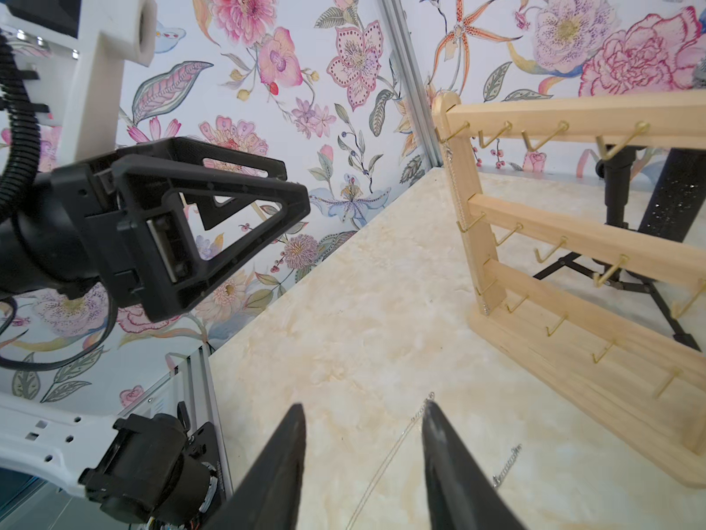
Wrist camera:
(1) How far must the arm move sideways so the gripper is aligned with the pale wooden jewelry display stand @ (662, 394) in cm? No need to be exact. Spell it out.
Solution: twenty-seven centimetres right
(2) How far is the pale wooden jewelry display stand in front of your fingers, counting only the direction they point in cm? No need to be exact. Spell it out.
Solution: thirteen centimetres
